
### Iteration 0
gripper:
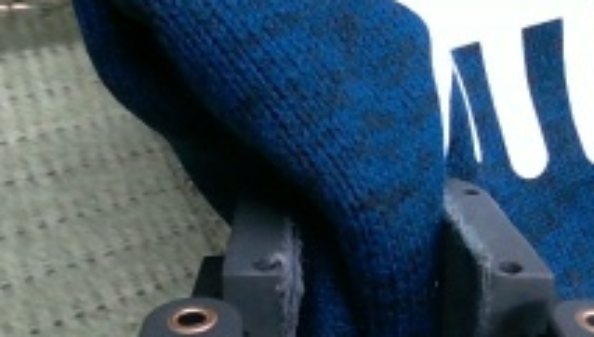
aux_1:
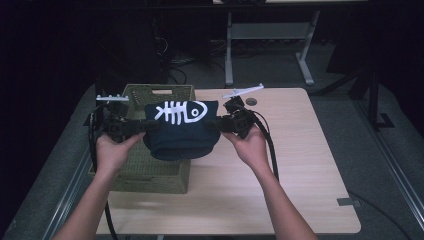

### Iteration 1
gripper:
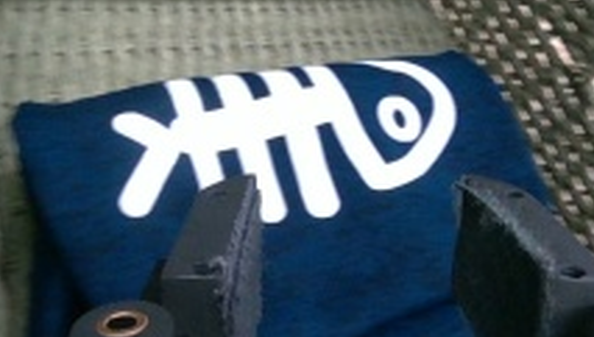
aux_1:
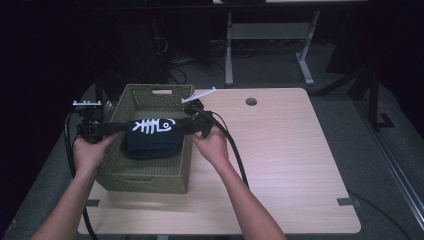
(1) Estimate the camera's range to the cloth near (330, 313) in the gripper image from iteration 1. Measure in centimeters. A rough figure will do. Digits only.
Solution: 21
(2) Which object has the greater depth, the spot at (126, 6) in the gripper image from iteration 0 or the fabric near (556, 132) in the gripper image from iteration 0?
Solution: fabric near (556, 132) in the gripper image from iteration 0
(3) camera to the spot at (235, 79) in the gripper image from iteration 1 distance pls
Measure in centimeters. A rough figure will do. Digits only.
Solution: 24
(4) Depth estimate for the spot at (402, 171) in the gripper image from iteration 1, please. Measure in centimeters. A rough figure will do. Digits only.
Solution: 24
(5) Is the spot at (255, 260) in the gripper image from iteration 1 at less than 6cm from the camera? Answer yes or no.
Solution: no
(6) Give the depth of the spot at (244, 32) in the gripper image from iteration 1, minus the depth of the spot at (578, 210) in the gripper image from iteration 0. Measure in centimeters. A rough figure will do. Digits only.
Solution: 19
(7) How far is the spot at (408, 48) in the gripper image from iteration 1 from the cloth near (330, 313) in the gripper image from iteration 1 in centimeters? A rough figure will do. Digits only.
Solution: 20
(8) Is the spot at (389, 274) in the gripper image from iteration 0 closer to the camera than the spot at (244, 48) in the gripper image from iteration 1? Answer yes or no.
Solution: yes
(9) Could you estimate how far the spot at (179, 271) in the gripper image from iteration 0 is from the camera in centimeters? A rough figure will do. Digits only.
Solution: 30
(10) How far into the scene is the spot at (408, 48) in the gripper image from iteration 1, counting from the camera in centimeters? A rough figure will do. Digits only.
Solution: 35
